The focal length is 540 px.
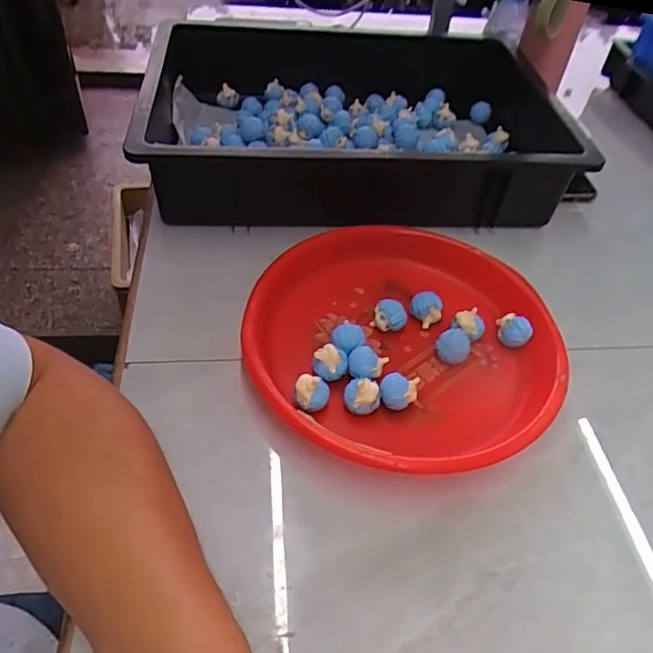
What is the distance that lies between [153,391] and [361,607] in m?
0.218

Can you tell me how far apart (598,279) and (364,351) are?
278 mm

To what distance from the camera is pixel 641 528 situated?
1.221ft

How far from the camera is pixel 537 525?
369 mm

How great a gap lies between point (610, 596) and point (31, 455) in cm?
35.6

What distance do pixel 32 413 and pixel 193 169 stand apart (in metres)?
0.266

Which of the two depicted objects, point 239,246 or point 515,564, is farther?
point 239,246

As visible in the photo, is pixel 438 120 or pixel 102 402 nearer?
pixel 102 402

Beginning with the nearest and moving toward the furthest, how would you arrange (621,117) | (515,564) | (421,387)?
(515,564) < (421,387) < (621,117)

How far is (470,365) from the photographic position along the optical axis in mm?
456

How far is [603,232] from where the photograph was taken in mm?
592

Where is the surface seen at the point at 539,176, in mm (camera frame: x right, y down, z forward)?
(205, -145, 522)

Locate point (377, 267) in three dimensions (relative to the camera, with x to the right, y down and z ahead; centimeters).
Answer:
(4.8, -5.7, 51.9)

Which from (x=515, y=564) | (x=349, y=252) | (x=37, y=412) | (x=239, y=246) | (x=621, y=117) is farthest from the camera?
(x=621, y=117)

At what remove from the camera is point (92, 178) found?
176.2cm

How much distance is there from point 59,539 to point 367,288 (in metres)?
0.320

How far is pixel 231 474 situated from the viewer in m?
0.378

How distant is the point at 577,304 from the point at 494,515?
24.9 centimetres

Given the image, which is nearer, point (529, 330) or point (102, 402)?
point (102, 402)

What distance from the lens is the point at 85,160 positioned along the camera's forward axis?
69.92 inches

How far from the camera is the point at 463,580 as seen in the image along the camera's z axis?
1.120 feet

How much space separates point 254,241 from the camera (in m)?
0.570

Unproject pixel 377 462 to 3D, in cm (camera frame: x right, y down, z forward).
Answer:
(3.3, 9.0, 35.7)
